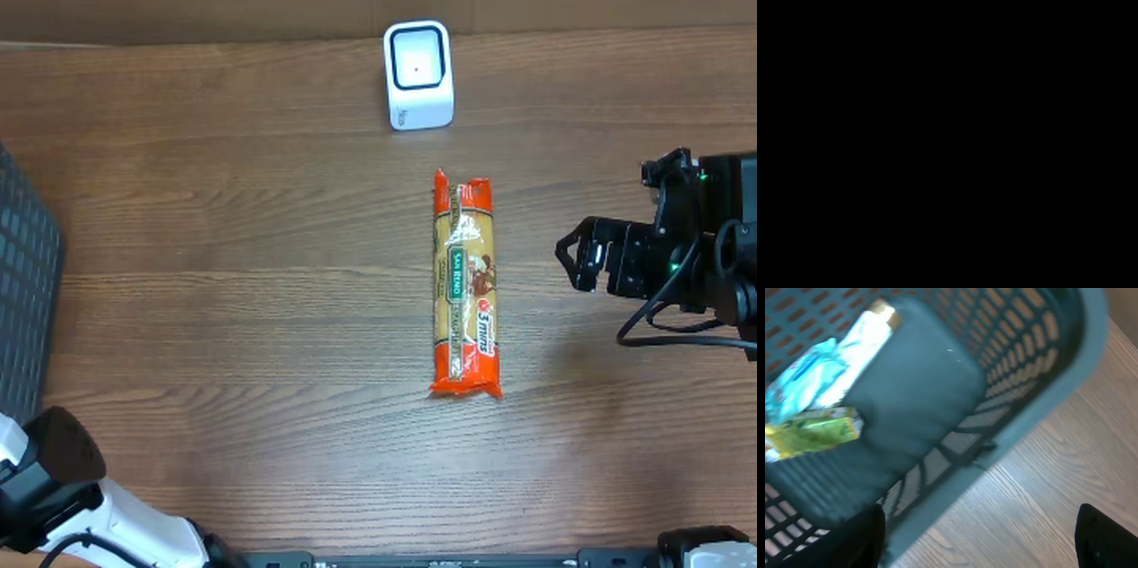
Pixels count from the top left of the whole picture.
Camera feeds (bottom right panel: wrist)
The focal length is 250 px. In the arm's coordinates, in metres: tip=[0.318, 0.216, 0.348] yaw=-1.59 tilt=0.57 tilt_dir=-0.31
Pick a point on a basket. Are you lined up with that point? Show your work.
Basket: at (1069, 366)
Spot straight below the gripper: (953, 486)
Gap right in the image ≈ 0.084 m
Gap up in the image ≈ 0.090 m
Image right, in the arm's axes = (cos(yaw), sin(yaw)) = (cos(-1.59), sin(-1.59)) = (-0.019, -1.000)
Image up, in the arm's axes = (-sin(yaw), cos(yaw)) = (1.000, -0.019)
Move = gap right * image right + gap up * image up = 0.084 * (-0.019, -1.000) + 0.090 * (1.000, -0.019) = (0.088, -0.086) m
Target = tip + move = (0.318, 0.216) + (0.088, -0.086) = (0.406, 0.130) m
Length of the move = sqrt(0.088^2 + (-0.086)^2) = 0.123 m
Lined up (within 0.02 m)? 0.123 >= 0.02, so no
